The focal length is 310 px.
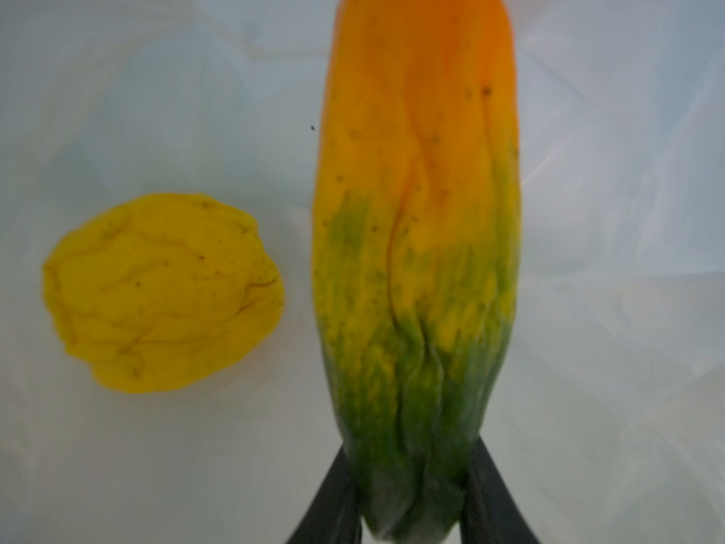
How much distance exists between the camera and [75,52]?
0.179 metres

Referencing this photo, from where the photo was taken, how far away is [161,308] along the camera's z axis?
11.5 centimetres

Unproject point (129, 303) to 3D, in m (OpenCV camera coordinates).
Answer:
(-0.075, 0.010, 0.112)

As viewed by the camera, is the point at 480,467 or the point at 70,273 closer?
the point at 480,467

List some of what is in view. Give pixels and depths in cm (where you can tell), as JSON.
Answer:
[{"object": "round yellow fruit", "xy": [162, 291], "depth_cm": 11.4}, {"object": "orange-green fruit", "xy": [418, 188]}]

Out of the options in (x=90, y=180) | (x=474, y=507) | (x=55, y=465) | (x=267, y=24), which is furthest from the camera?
(x=267, y=24)

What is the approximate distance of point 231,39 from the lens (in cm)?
19.5

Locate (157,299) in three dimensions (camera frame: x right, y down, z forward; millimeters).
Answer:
(-68, 8, 114)

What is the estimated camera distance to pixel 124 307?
112mm

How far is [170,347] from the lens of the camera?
121 mm

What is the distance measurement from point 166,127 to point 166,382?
12.9 centimetres

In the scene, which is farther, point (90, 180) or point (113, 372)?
point (90, 180)

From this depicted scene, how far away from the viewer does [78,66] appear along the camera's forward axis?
178 mm

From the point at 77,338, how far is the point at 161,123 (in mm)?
118

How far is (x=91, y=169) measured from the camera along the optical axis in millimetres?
170

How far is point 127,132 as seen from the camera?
176 mm

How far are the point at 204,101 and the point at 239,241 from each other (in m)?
0.109
